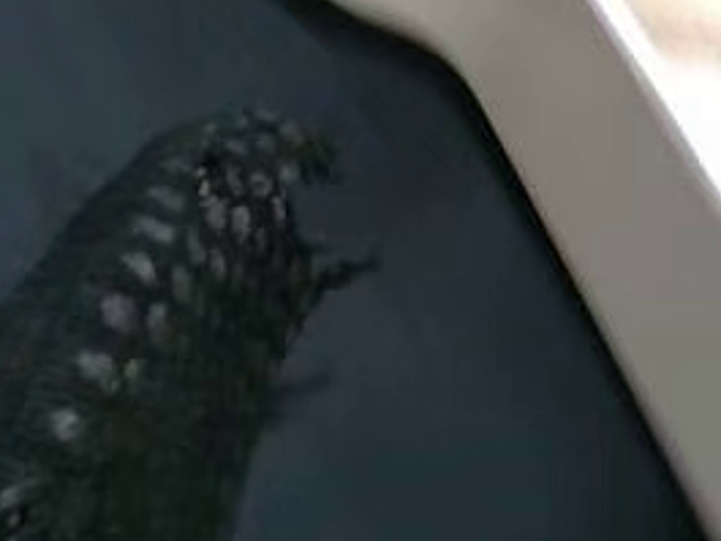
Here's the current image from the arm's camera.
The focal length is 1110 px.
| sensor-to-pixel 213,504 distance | 81 millimeters |
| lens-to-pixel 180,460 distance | 76 millimeters |
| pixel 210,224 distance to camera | 82 millimeters |
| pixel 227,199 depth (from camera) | 86 millimeters |
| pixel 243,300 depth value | 86 millimeters |
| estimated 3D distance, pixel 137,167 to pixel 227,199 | 7 millimeters |
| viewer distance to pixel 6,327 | 72 millimeters |
